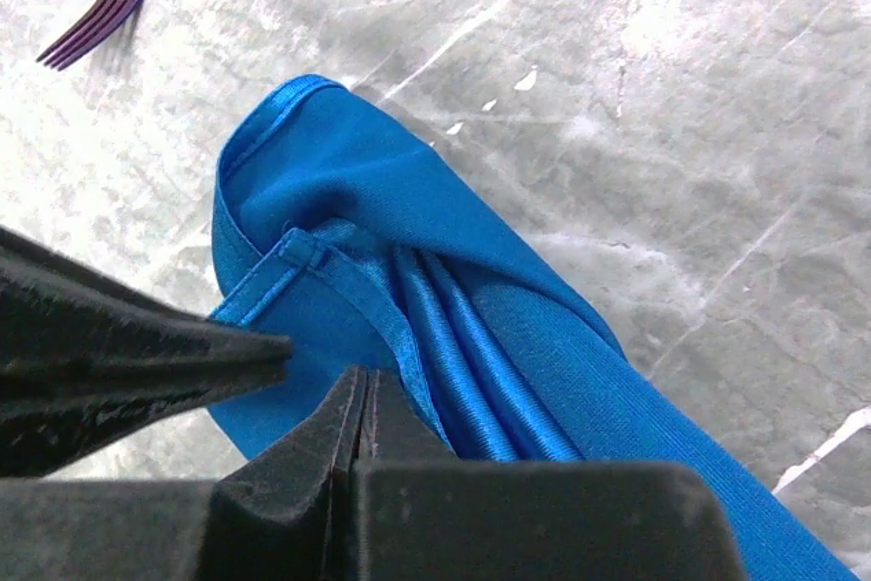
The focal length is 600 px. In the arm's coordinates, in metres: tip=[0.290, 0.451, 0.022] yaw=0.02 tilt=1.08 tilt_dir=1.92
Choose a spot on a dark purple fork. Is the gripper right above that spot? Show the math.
Dark purple fork: pixel (78, 43)
Where the gripper would land: (396, 379)
Gap right in the picture ≈ -0.129 m
Gap up in the picture ≈ 0.126 m
Picture right, in the arm's axes = (cos(yaw), sin(yaw)) = (cos(0.02), sin(0.02)) = (1.000, 0.020)
Picture up, in the arm's axes = (-sin(yaw), cos(yaw)) = (-0.020, 1.000)
Move = gap right × picture right + gap up × picture up = -0.129 × (1.000, 0.020) + 0.126 × (-0.020, 1.000) = (-0.132, 0.123) m
Target = tip + move = (0.290, 0.451) + (-0.132, 0.123) = (0.158, 0.574) m
Length of the move = √((-0.132)² + 0.123²) = 0.180 m
Lined up (within 0.02 m)? 0.180 ≥ 0.02, so no
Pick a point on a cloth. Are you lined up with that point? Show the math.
Cloth: pixel (374, 265)
Where the gripper would land: (396, 379)
Gap right in the picture ≈ 0.004 m
Gap up in the picture ≈ 0.028 m
Picture right, in the arm's axes = (cos(yaw), sin(yaw)) = (cos(0.02), sin(0.02)) = (1.000, 0.020)
Picture up, in the arm's axes = (-sin(yaw), cos(yaw)) = (-0.020, 1.000)
Move = gap right × picture right + gap up × picture up = 0.004 × (1.000, 0.020) + 0.028 × (-0.020, 1.000) = (0.003, 0.028) m
Target = tip + move = (0.290, 0.451) + (0.003, 0.028) = (0.293, 0.479) m
Length of the move = √(0.003² + 0.028²) = 0.028 m
Lined up (within 0.02 m)? 0.028 ≥ 0.02, so no
